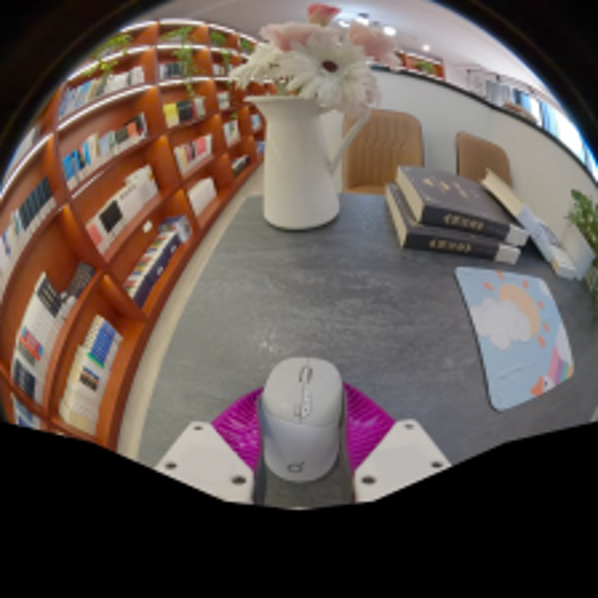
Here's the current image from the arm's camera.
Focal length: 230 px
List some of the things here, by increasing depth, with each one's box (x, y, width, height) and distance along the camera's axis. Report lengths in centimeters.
- thick dark book: [395, 166, 134, 80]; 27.3 cm
- thick dark book: [384, 184, 137, 80]; 28.1 cm
- white pitcher vase: [246, 96, 122, 134]; 30.9 cm
- brown chair: [344, 109, 80, 86]; 88.5 cm

